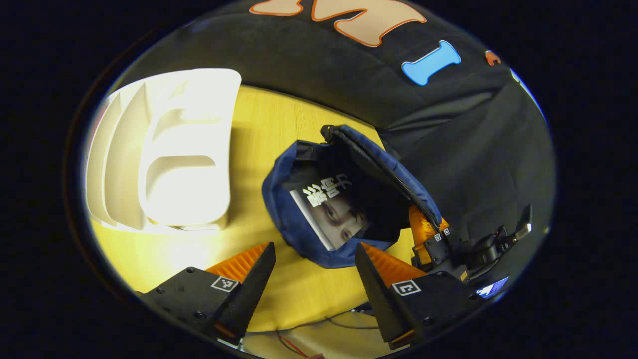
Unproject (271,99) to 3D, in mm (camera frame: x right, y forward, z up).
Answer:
(-152, 438, 303)

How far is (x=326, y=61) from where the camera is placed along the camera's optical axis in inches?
12.15

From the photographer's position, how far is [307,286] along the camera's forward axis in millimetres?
271

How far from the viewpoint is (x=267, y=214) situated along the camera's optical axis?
30.4 centimetres

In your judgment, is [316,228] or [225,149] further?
[316,228]

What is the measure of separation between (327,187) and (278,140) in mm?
188

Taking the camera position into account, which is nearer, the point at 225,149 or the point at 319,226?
the point at 225,149

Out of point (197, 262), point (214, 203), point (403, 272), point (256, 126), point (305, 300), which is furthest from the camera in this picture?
point (256, 126)

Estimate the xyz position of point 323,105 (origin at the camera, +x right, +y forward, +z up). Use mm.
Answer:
(18, 566, 343)

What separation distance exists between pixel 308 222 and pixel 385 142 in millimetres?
672

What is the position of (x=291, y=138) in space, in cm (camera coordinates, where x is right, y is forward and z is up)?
(-7.5, 42.0, 13.6)

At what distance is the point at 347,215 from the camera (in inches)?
14.05

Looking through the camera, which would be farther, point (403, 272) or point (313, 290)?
point (313, 290)

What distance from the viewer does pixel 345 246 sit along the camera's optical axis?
0.322 meters

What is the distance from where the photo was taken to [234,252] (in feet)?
0.781

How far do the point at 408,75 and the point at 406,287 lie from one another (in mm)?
593

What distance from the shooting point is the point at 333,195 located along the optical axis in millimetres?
359

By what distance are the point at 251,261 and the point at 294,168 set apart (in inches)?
10.04

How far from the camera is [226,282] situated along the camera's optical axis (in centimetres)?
6.2

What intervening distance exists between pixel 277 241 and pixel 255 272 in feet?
0.703

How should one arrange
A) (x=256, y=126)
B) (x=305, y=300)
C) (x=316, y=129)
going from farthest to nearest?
(x=316, y=129) > (x=256, y=126) > (x=305, y=300)

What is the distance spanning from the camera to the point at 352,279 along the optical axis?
12.94 inches

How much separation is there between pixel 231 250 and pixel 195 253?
0.074m
